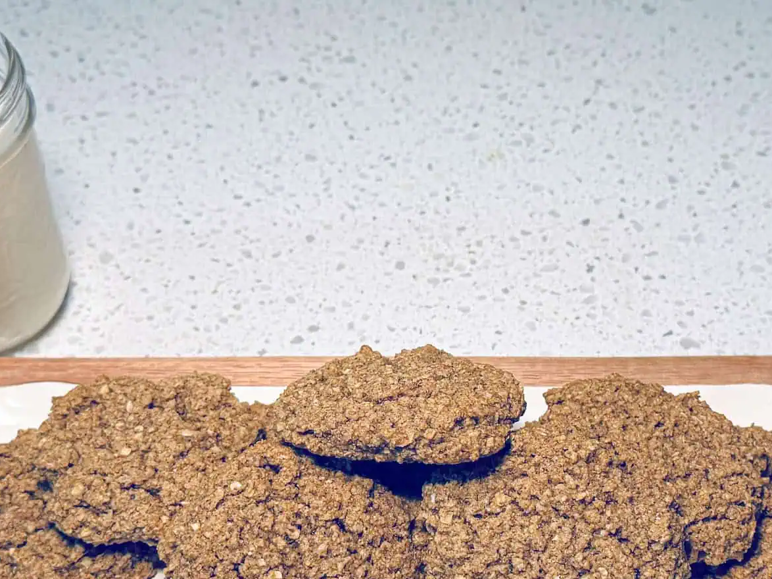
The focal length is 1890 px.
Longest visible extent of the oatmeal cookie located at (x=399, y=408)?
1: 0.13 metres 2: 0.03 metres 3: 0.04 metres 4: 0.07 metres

4

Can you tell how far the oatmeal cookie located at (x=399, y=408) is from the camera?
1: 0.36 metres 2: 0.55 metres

2

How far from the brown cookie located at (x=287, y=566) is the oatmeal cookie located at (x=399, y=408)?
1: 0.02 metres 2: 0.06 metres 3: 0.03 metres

2

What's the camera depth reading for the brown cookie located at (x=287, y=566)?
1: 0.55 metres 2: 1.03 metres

1

